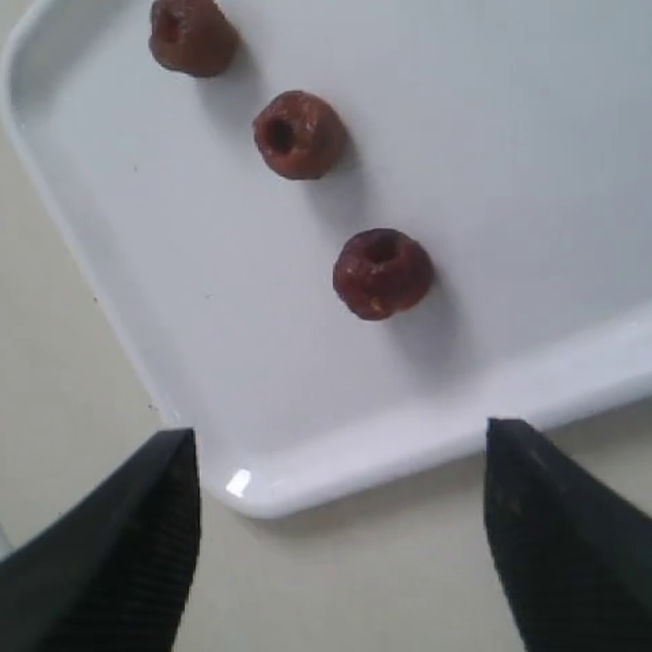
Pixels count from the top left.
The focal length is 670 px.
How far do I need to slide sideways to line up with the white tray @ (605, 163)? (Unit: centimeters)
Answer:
Right: 6.5cm
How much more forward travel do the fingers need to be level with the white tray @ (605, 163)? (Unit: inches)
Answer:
2.5in
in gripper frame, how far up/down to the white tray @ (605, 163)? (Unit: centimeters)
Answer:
Up: 4.4cm
